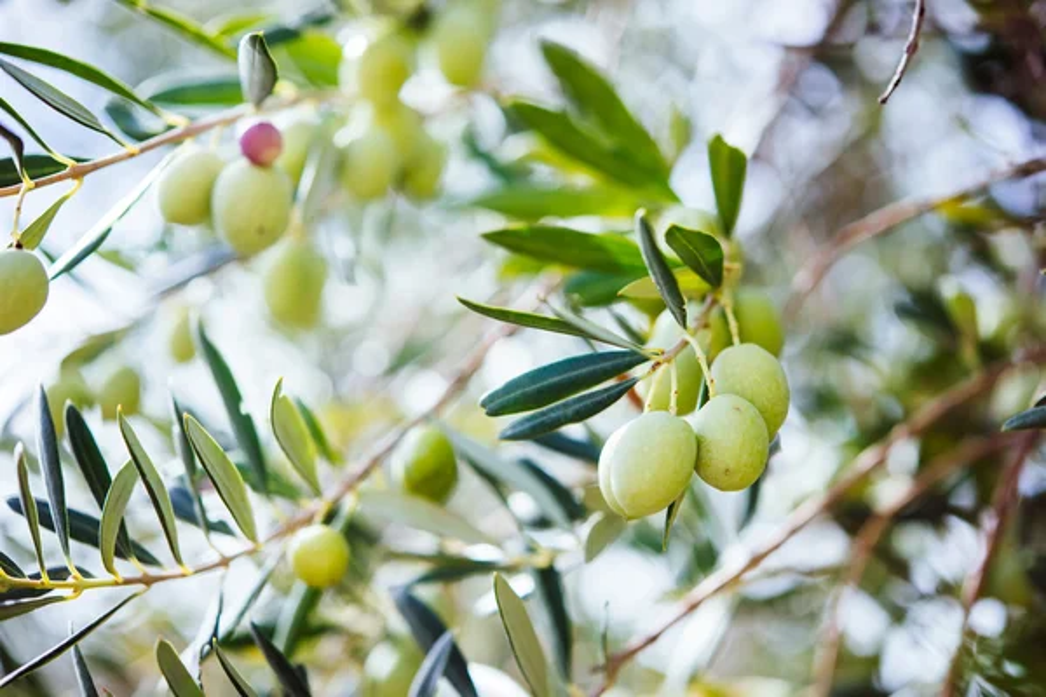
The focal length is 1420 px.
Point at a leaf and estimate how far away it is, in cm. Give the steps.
Pixel: (53, 473)
Endpoints: (39, 387), (70, 563)
Size in the image = √((70 - 39)² + (563 - 387)²) = 179 px
Physical size ≈ 4.1 cm
Depth = focal length × physical size / size in the image = 1420 × 4.1 / 179 = 32.5 cm
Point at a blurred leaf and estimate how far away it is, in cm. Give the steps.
Pixel: (234, 406)
Endpoints: (199, 321), (267, 488)
Size in the image = √((267 - 199)² + (488 - 321)²) = 180 px
Physical size ≈ 4.7 cm
Depth = focal length × physical size / size in the image = 1420 × 4.7 / 180 = 37.1 cm
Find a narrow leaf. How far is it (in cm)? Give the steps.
Pixel: (567, 412)
Endpoints: (501, 438), (637, 382)
Size in the image = √((637 - 501)² + (438 - 382)²) = 147 px
Physical size ≈ 3.3 cm
Depth = focal length × physical size / size in the image = 1420 × 3.3 / 147 = 31.9 cm
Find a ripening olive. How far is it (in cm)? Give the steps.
Pixel: (647, 464)
Endpoints: (614, 509), (680, 419)
Size in the image = √((680 - 614)² + (509 - 419)²) = 112 px
Physical size ≈ 2.3 cm
Depth = focal length × physical size / size in the image = 1420 × 2.3 / 112 = 29.2 cm
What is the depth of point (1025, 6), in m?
0.473
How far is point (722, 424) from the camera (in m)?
0.292
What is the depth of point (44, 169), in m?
0.337
